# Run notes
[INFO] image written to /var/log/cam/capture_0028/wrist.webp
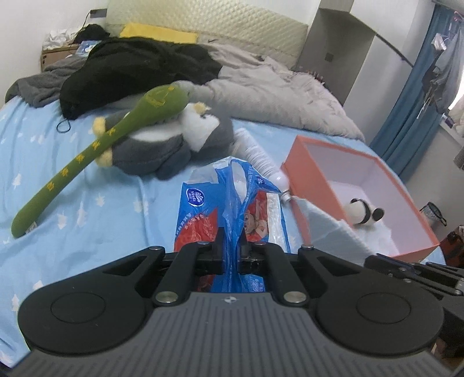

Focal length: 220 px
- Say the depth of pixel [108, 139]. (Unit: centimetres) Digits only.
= 33.9
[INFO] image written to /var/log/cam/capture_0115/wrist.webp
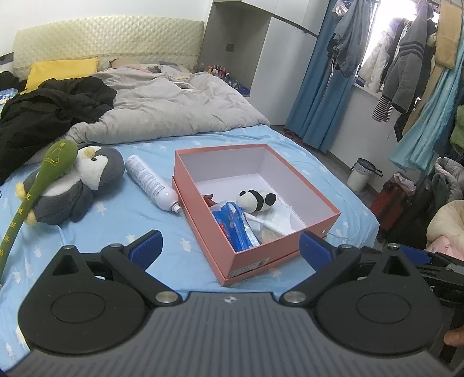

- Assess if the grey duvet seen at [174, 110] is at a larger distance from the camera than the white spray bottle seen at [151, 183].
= Yes
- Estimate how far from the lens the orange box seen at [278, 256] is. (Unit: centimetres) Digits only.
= 43.4
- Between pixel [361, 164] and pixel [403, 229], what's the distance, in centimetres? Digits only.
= 85.8
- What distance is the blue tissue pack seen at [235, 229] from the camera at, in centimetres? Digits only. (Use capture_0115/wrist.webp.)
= 45.0
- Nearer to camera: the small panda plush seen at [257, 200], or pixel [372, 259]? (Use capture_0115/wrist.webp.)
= pixel [372, 259]
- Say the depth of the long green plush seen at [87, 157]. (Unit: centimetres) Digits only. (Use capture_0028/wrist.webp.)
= 31.4
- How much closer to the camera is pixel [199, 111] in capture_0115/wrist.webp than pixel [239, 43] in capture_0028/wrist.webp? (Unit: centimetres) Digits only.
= 71.2
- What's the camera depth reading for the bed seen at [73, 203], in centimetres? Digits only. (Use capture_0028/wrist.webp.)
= 31.2
